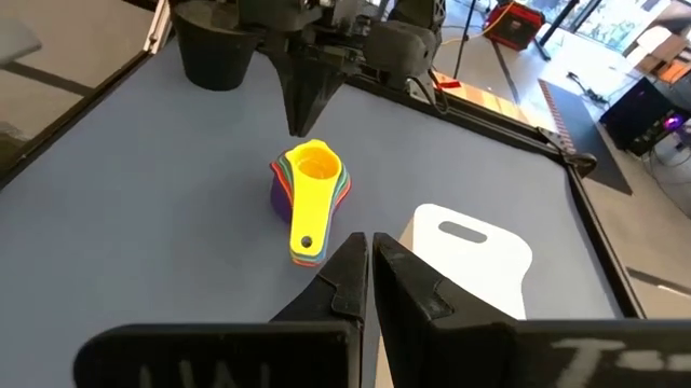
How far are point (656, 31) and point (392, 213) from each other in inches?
212.55

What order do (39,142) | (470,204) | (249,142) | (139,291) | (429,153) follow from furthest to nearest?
(429,153) → (470,204) → (249,142) → (39,142) → (139,291)

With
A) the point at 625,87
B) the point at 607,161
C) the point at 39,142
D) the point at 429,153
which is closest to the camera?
the point at 39,142

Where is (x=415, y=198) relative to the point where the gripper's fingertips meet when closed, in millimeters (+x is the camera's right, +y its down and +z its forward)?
(95, -16, 379)

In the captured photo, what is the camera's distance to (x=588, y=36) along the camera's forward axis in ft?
14.385

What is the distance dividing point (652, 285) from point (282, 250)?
8.704ft

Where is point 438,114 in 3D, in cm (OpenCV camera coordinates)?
(18.7, -15.3, 65.6)

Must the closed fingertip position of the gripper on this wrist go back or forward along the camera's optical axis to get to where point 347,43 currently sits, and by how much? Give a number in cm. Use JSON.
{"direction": "forward", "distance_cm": 17.1}

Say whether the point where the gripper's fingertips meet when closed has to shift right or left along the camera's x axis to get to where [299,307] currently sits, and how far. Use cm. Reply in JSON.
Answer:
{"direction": "left", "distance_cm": 1.8}

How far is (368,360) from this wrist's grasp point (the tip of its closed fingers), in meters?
0.250

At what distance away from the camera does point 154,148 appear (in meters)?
0.406

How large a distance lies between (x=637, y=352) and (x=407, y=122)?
1.974 ft

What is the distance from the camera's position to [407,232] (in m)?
0.353

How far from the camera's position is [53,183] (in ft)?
1.112

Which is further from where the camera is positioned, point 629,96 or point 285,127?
point 629,96

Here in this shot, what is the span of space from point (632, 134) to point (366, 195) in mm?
3990

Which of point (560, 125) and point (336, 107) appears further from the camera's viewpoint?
point (560, 125)

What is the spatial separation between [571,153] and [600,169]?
283.1 centimetres

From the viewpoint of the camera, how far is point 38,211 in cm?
31.8

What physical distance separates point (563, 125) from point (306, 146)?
363.7 cm

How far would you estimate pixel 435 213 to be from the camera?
0.368m

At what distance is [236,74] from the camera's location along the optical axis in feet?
1.642

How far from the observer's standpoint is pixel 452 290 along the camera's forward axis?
6.9 cm

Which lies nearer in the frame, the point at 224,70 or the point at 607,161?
the point at 224,70

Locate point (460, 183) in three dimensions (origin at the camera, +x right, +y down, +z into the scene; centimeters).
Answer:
(18.8, -2.1, 54.5)

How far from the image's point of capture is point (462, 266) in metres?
0.393

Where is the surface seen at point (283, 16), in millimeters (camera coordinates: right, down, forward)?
(-35, -117, 227)
